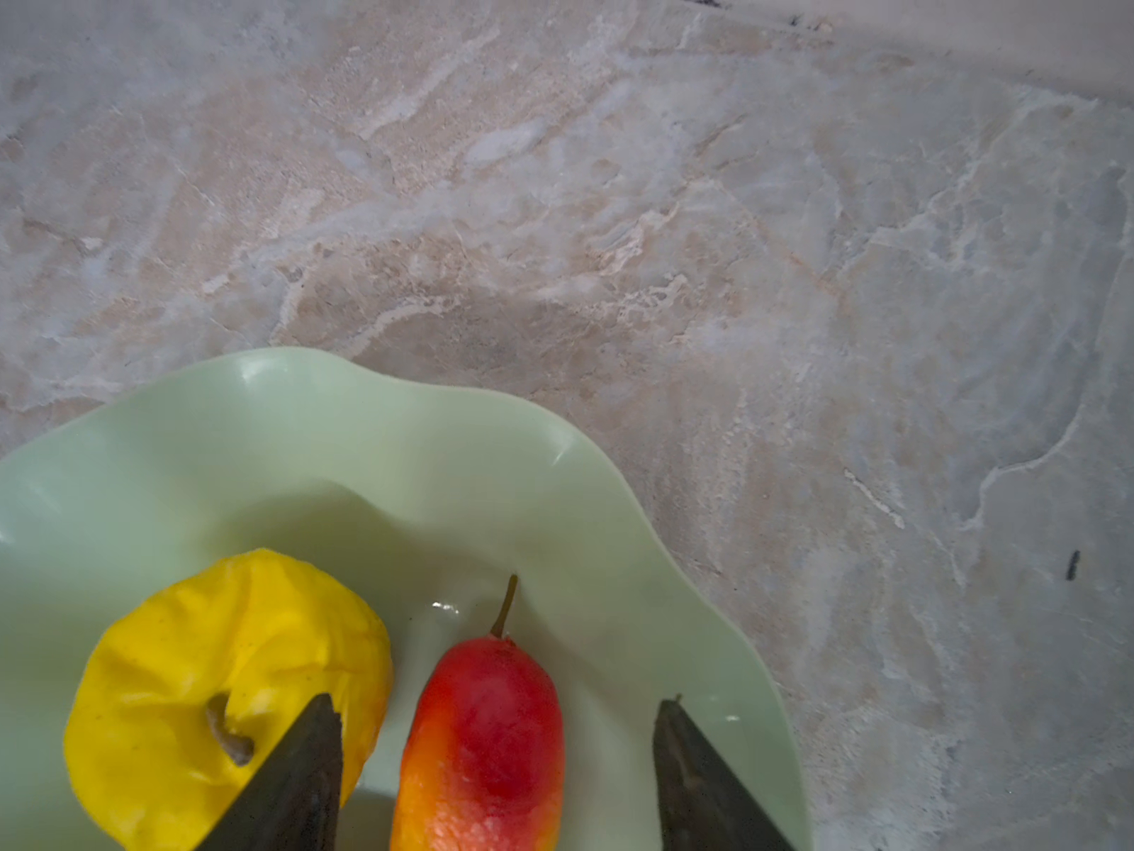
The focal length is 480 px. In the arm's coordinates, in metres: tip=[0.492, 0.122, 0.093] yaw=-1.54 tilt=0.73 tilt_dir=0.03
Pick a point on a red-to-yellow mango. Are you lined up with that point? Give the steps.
Red-to-yellow mango: at (483, 735)
Spot straight below the gripper: (513, 689)
Offset right in the image ≈ -0.007 m
Offset up in the image ≈ -0.009 m
Image right, in the arm's axes = (cos(yaw), sin(yaw)) = (cos(-1.54), sin(-1.54)) = (0.031, -1.000)
Image up, in the arm's axes = (-sin(yaw), cos(yaw)) = (1.000, 0.031)
Move = offset right × image right + offset up × image up = -0.007 × (0.031, -1.000) + (-0.009) × (1.000, 0.031) = (-0.009, 0.007) m
Goal = tip + move = (0.492, 0.122) + (-0.009, 0.007) = (0.483, 0.129) m
Distance to move = √((-0.009)² + 0.007²) = 0.011 m
Lined up (within 0.02 m)? 0.011 < 0.02, so yes
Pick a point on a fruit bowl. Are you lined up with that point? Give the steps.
Fruit bowl: at (298, 455)
Spot straight below the gripper: (513, 689)
Offset right in the image ≈ -0.058 m
Offset up in the image ≈ 0.056 m
Image right, in the arm's axes = (cos(yaw), sin(yaw)) = (cos(-1.54), sin(-1.54)) = (0.031, -1.000)
Image up, in the arm's axes = (-sin(yaw), cos(yaw)) = (1.000, 0.031)
Move = offset right × image right + offset up × image up = -0.058 × (0.031, -1.000) + 0.056 × (1.000, 0.031) = (0.054, 0.060) m
Goal = tip + move = (0.492, 0.122) + (0.054, 0.060) = (0.546, 0.182) m
Distance to move = √(0.054² + 0.060²) = 0.081 m
Lined up (within 0.02 m)? 0.081 ≥ 0.02, so no
